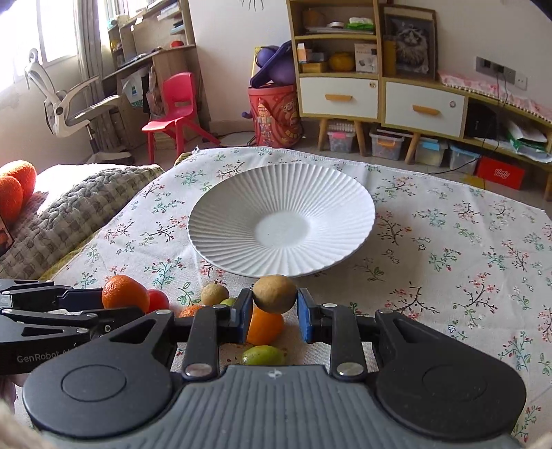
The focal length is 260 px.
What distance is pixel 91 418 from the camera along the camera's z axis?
3.1 centimetres

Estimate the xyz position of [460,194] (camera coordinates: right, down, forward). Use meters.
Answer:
(0.309, -0.067, 0.340)

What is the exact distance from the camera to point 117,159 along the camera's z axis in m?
1.559

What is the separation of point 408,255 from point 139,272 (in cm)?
31.8

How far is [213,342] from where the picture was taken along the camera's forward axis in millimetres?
69

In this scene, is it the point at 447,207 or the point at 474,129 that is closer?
the point at 447,207

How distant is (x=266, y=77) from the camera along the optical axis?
1.127 metres

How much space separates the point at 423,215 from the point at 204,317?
329 millimetres

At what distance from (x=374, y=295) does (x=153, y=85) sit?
1.693 m

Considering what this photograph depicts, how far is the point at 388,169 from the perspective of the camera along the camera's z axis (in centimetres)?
41.6

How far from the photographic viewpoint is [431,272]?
0.238 m

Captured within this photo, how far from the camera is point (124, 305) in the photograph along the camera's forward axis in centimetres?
16.4

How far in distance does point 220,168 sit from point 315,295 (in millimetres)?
313

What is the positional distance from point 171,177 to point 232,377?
45.1 centimetres

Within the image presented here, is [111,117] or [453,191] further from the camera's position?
[111,117]

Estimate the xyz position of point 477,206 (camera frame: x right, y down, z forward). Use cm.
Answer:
(32.5, -4.5, 31.4)

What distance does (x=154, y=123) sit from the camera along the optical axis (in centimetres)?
129.3

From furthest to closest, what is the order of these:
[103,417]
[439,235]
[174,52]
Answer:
[174,52] → [439,235] → [103,417]

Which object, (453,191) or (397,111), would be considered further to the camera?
(397,111)

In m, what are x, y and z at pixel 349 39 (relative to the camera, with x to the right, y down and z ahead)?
(0.333, -0.857, 0.849)

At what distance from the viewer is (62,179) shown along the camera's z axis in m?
0.447

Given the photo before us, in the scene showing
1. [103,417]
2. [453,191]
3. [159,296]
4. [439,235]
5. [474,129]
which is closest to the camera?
[103,417]

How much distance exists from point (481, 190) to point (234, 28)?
1543 millimetres
